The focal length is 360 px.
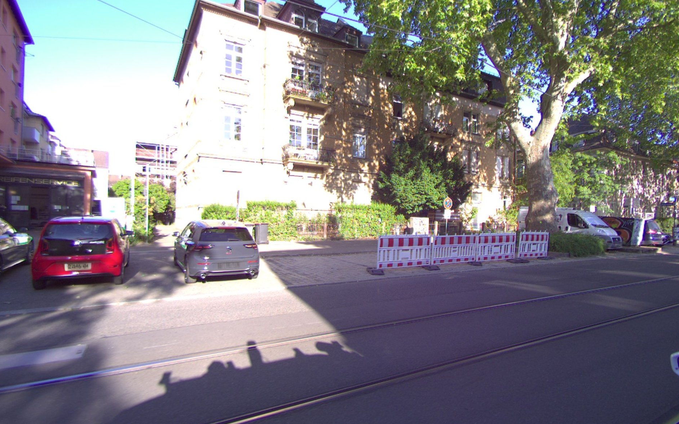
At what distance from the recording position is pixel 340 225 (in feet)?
69.7

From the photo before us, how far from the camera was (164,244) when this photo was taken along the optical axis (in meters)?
16.0

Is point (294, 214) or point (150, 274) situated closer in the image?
point (150, 274)

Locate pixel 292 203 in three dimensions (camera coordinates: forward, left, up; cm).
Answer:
(1954, 259, 44)

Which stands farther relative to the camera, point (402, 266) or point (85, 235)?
point (402, 266)

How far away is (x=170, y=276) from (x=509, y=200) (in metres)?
33.6

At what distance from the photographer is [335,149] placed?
81.5 feet

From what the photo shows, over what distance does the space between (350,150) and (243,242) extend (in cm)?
1811

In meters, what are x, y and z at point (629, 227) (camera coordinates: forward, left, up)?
(19.75, -16.22, -0.85)

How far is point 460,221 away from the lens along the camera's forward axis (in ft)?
97.7

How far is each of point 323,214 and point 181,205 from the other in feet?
42.2

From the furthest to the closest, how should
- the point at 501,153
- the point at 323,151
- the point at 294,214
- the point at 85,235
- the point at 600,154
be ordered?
the point at 600,154, the point at 501,153, the point at 323,151, the point at 294,214, the point at 85,235

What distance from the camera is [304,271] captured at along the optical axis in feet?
33.4

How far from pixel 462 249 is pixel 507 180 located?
25.9 metres

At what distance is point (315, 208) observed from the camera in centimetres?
2243

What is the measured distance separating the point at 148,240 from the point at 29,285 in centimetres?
935

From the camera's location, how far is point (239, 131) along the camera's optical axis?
71.7 ft

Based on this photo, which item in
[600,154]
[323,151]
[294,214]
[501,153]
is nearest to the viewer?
[294,214]

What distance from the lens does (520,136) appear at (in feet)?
60.1

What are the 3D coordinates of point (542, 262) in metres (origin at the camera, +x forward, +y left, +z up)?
(13.24, -7.59, -1.84)

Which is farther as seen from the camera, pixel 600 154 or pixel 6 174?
pixel 600 154

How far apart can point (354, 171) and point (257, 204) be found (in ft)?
30.3

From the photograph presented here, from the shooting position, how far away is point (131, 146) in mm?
48978
